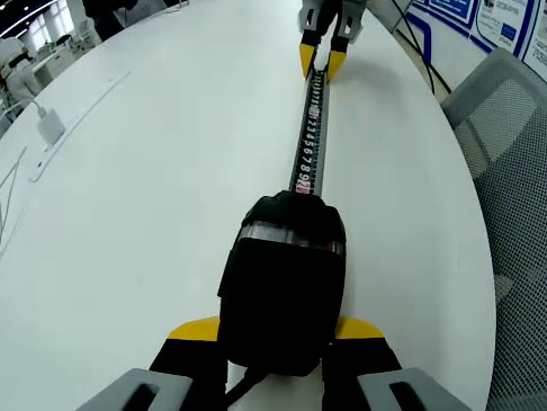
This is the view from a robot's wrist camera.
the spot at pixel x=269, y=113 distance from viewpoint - 25.7 centimeters
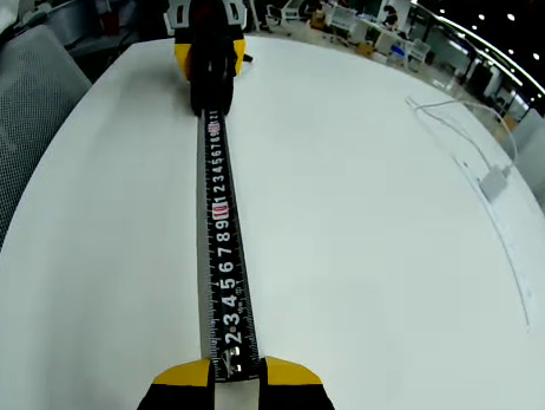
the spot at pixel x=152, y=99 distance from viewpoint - 25.8 centimeters
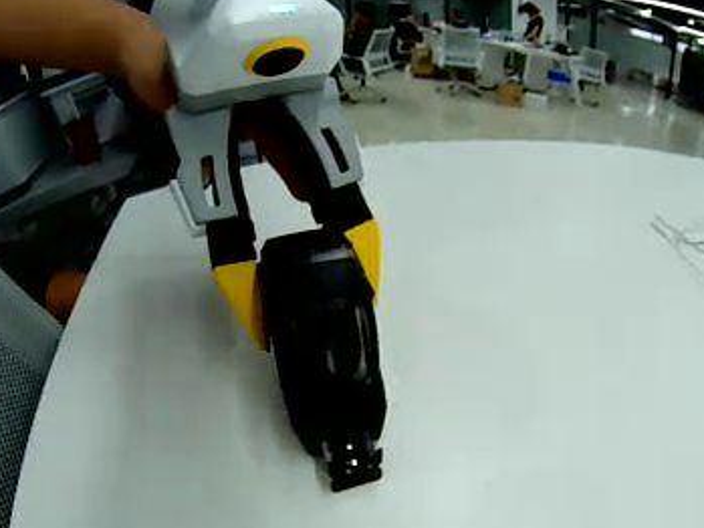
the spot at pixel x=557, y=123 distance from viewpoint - 321.6 centimeters
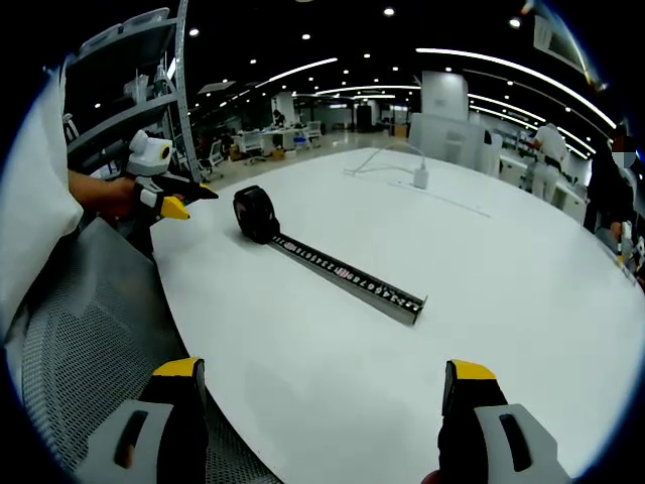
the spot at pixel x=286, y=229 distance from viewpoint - 35.9 centimeters
